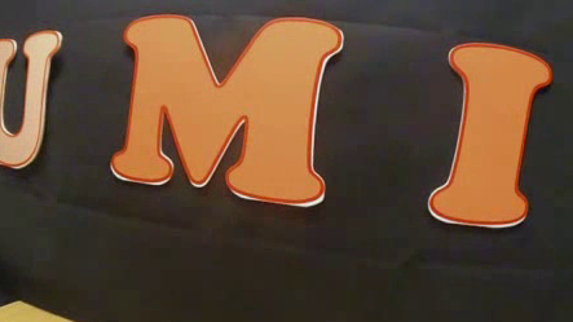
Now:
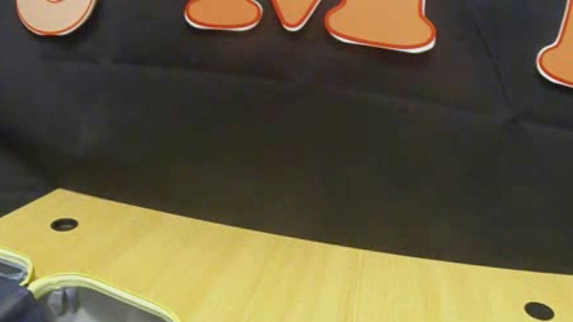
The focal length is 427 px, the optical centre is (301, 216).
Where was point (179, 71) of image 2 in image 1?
[109, 214]
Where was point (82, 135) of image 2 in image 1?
[34, 260]
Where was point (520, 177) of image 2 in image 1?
[423, 314]
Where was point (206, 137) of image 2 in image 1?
[133, 275]
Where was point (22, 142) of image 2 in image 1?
out of view
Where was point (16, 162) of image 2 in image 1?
out of view
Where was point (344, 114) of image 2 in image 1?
[248, 260]
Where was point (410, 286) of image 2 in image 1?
out of view
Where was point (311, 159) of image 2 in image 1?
[223, 300]
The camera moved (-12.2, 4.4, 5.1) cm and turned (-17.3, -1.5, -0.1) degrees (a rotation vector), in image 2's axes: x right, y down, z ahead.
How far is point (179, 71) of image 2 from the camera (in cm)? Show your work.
Match in image 1: (109, 214)
Lens distortion: too large to triangulate
Estimated depth: about 59.9 cm
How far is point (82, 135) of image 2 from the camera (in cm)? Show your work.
Match in image 1: (34, 260)
Lens distortion: too large to triangulate
Estimated depth: about 71.6 cm
